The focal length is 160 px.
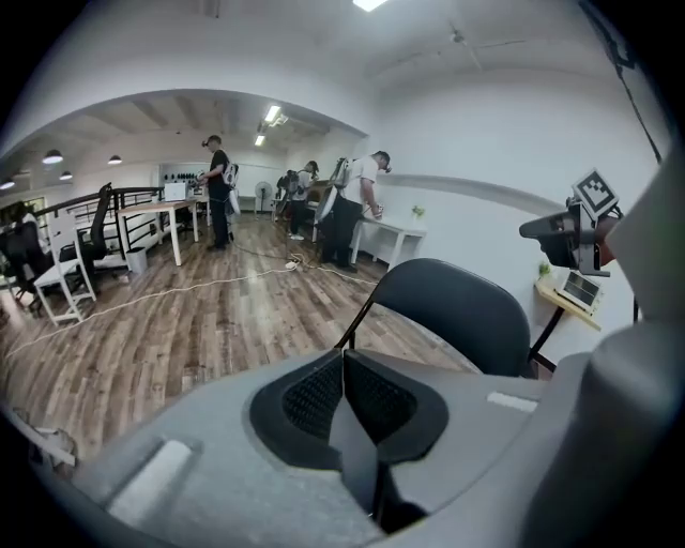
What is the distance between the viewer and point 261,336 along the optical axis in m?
0.985

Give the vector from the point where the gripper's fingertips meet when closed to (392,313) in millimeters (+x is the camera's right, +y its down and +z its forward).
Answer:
(486, 348, 1404)

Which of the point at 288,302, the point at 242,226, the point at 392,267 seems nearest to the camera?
the point at 288,302

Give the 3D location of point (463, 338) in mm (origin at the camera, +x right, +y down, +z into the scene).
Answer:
(301, 165, 326)

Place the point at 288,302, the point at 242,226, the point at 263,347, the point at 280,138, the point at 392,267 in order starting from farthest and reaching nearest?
the point at 280,138 → the point at 242,226 → the point at 392,267 → the point at 288,302 → the point at 263,347

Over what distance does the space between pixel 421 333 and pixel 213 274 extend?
86.47 inches

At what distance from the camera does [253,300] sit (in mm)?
1310

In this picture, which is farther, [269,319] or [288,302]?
[288,302]

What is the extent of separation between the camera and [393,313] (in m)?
1.517

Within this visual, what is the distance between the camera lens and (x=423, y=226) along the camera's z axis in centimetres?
206.4

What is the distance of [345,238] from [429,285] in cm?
179.8

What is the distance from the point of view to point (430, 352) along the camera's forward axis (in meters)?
1.093

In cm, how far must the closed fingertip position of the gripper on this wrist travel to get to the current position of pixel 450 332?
37.4

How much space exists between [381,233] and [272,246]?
1920 millimetres

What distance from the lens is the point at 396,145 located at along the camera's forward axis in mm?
2053

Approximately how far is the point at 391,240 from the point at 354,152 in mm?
1808

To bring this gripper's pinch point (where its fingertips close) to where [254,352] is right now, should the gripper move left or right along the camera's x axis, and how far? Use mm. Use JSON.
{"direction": "left", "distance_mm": 542}

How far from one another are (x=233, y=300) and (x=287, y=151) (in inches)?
243.56

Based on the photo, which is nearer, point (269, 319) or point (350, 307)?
point (269, 319)

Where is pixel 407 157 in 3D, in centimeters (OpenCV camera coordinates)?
(95.8, -167.6, 198.0)

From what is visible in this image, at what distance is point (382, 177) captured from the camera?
2.461m

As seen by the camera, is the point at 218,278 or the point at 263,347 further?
the point at 218,278

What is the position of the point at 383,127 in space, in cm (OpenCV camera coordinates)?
(71.1, -244.8, 215.0)

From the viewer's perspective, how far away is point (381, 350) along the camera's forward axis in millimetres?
1067

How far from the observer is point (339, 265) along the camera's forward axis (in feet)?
7.645

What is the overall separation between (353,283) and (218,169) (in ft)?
7.845

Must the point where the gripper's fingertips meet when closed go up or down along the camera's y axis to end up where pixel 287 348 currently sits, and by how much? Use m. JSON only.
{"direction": "down", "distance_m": 0.436}
